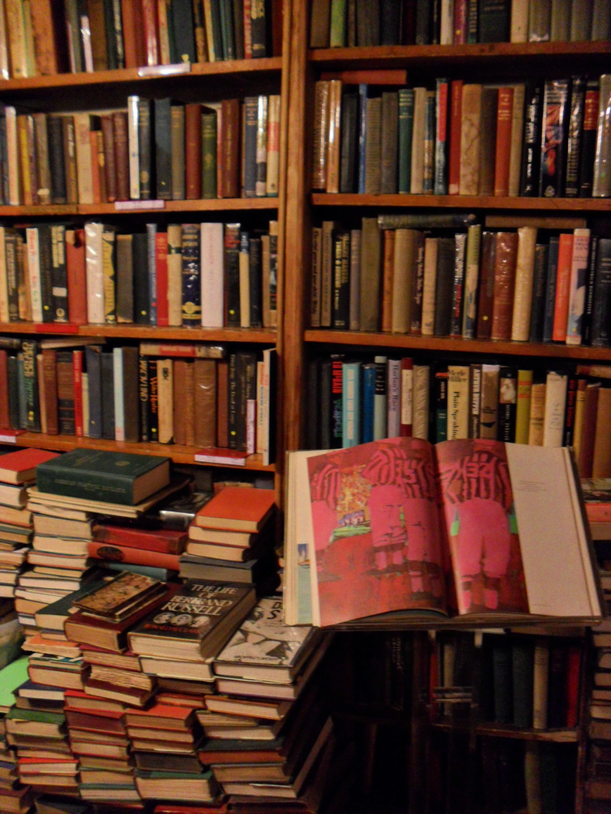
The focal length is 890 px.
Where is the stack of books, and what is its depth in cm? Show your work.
Pixel: (265, 707)
Edges: (257, 797), (277, 598)
Apparent span = √((277 - 257)² + (797 - 598)²) = 200 px
Physical span ≈ 35.4 cm
Depth = focal length × physical span / apparent span = 890 × 35.4 / 200 = 157.5 cm
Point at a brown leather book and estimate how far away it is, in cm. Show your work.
Pixel: (503, 284)
Edges: (501, 338), (507, 232)
Apparent span = √((507 - 501)² + (338 - 232)²) = 106 px
Physical span ≈ 21.0 cm
Depth = focal length × physical span / apparent span = 890 × 21.0 / 106 = 176.3 cm
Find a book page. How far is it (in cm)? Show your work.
Pixel: (375, 530)
Edges: (375, 613), (377, 441)
Apparent span = √((377 - 375)² + (613 - 441)²) = 172 px
Physical span ≈ 26.4 cm
Depth = focal length × physical span / apparent span = 890 × 26.4 / 172 = 136.6 cm
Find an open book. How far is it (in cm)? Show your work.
Pixel: (436, 533)
Edges: (288, 530), (588, 538)
Apparent span = √((588 - 288)² + (538 - 530)²) = 300 px
Physical span ≈ 46.0 cm
Depth = focal length × physical span / apparent span = 890 × 46.0 / 300 = 136.5 cm
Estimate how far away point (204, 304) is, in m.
1.900
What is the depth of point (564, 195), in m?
1.707
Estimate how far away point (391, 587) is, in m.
1.303
